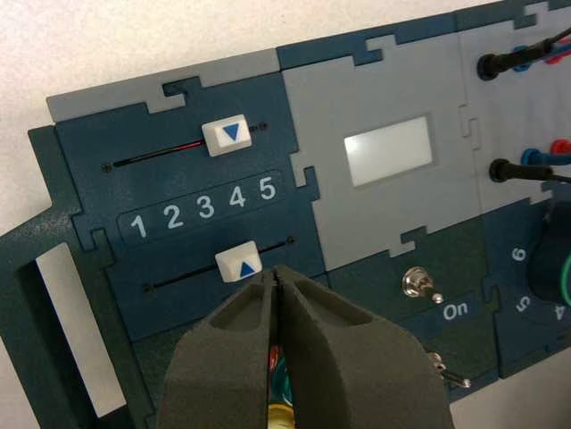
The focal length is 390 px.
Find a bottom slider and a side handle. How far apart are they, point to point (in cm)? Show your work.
Bottom slider: pixel (239, 263), depth ≈ 17.3 cm
Side handle: pixel (15, 296), depth ≈ 15.7 cm
Gap across the image ≈ 9.2 cm
Depth gap = 17.3 − 15.7 = 1.6 cm
Straight-line distance = √(gap across the image² + depth gap²) = √(9.2² + 1.6²) = 9.3 cm
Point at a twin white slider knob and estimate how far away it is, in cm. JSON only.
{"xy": [231, 136], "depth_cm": 15.7}
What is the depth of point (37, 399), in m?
0.165
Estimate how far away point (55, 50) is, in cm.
22.3
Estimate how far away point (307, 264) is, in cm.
19.1
